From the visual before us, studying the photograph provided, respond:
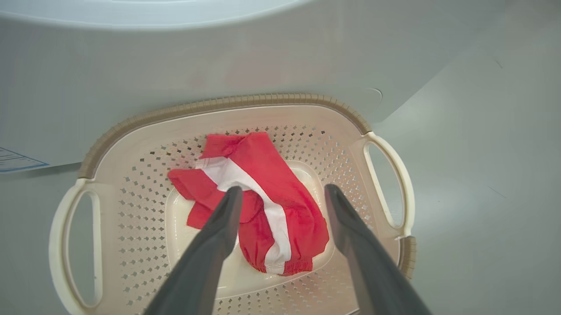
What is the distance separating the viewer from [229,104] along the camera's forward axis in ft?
0.675

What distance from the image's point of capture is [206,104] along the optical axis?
201 millimetres
